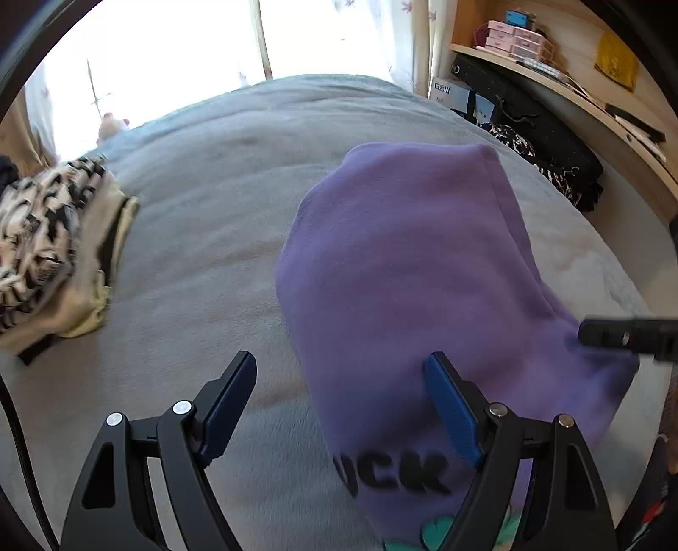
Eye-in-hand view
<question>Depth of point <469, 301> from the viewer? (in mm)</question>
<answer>114mm</answer>
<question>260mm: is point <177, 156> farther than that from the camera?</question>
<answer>yep</answer>
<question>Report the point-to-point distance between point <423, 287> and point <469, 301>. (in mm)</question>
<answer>24mm</answer>
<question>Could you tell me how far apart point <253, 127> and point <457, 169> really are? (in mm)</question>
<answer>471mm</answer>
